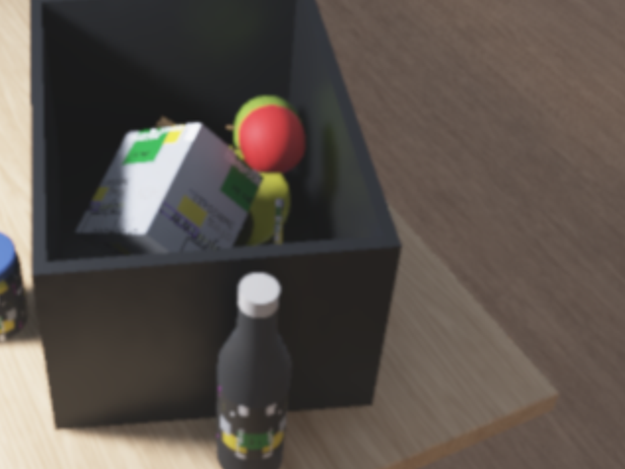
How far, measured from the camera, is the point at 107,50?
1.177 metres

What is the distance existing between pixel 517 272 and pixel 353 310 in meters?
1.304

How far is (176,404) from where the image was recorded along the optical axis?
101.4 centimetres

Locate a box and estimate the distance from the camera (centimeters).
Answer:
[170,196], 97.7 centimeters

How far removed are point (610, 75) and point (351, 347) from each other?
6.068 ft

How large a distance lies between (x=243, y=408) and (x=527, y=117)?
175.9 centimetres

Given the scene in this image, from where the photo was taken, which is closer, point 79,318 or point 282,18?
point 79,318

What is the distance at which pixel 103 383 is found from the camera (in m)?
0.972

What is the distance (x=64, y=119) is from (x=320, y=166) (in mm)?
316

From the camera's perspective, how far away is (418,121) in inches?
98.74

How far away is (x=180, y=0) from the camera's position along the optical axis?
3.774 feet

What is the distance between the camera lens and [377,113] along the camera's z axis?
251.8 cm

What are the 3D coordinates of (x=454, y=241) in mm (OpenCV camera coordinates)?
(275, 12, 2258)

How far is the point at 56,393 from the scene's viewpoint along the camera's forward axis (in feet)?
3.184

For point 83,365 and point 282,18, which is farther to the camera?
point 282,18

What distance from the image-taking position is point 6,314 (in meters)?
1.047

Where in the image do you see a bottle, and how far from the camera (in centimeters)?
[253,387], 89.4 centimeters

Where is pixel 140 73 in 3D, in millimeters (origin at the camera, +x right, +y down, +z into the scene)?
(-191, -181, 1210)
